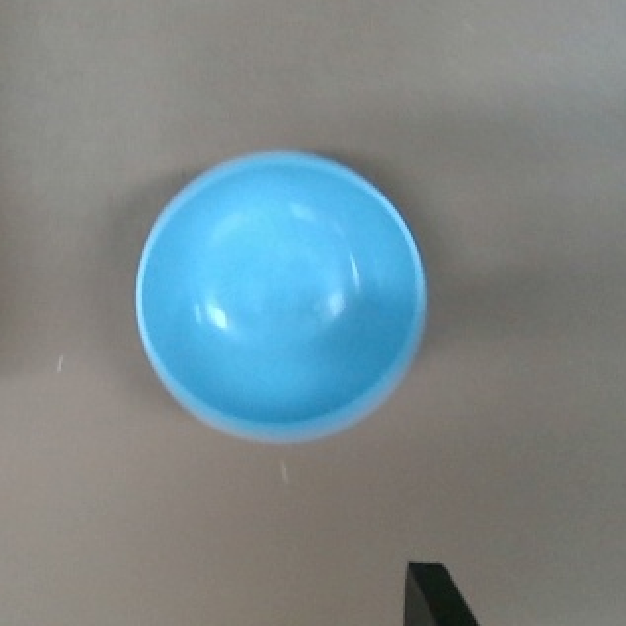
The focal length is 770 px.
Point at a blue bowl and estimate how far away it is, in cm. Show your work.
Position in the image: (281, 275)
Edge pixels: (137, 297), (425, 297)
Size in the image = 425 - 137 = 288 px
Physical size ~ 13.9 cm
Distance = focal length * physical size / size in the image = 770 * 13.9 / 288 = 37.2 cm
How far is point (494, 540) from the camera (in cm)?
44.5
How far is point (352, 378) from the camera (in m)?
0.384
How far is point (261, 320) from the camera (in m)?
0.398
